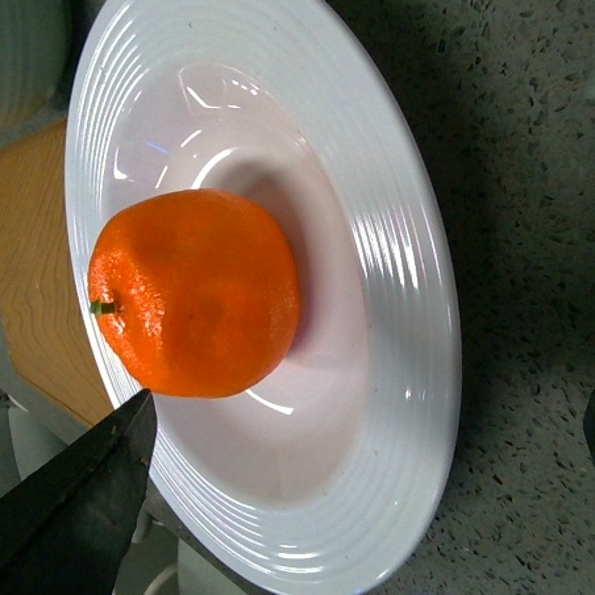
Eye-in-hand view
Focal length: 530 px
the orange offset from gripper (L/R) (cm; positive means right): -4.4
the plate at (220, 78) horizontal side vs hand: left
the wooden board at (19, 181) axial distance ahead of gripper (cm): 29.4
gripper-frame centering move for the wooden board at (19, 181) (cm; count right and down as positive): -22.9, 5.6
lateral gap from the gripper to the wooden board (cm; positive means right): -22.9
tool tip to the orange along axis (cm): 5.9
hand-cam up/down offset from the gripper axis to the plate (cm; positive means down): -4.3
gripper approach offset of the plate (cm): 10.6
